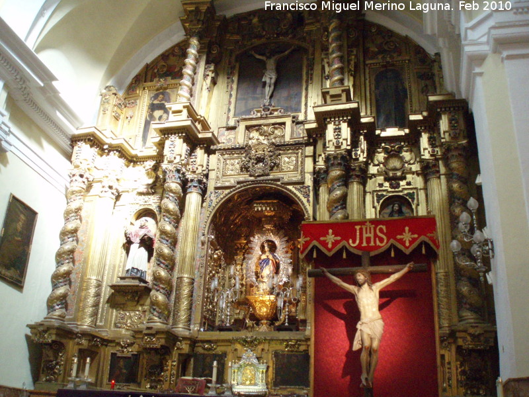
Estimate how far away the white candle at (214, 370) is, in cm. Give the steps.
Endpoints: (215, 360), (213, 384)
Physical size ≈ 39.2 cm
Size in the image = √((215 − 213)² + (384 − 360)²) = 24 px
Focal length ≈ 550 px
Distance from the camera = focal length × physical size / size in the image = 550 × 39.2 / 24 = 898.3 cm
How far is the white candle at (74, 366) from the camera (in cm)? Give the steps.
Endpoints: (75, 355), (73, 378)
Physical size ≈ 40.9 cm
Size in the image = √((75 − 73)² + (378 − 355)²) = 23 px
Distance from the camera = focal length × physical size / size in the image = 550 × 40.9 / 23 = 978.0 cm
